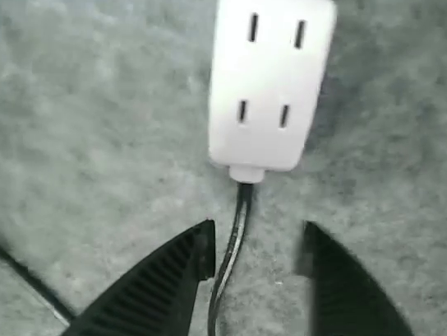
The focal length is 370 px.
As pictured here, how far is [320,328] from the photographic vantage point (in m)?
0.082

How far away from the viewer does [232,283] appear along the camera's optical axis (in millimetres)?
153

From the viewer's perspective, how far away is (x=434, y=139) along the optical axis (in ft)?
0.401

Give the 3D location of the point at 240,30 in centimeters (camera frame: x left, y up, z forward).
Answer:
(-0.4, 3.5, 9.5)

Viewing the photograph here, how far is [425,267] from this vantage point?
142 millimetres

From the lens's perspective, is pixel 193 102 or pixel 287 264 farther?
pixel 287 264

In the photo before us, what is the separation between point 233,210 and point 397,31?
0.081 m

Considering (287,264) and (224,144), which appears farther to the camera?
(287,264)

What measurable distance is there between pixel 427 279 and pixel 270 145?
92 mm

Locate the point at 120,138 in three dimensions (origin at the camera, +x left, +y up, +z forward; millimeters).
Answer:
(36, 10, 131)

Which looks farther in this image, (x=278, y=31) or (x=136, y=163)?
(x=136, y=163)

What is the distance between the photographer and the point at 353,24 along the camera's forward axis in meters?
0.110

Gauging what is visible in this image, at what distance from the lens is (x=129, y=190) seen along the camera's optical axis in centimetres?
14.0

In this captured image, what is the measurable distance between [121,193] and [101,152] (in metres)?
0.017

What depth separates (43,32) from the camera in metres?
0.119

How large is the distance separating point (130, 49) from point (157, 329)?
0.269 ft

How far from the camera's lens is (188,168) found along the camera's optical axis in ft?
0.440
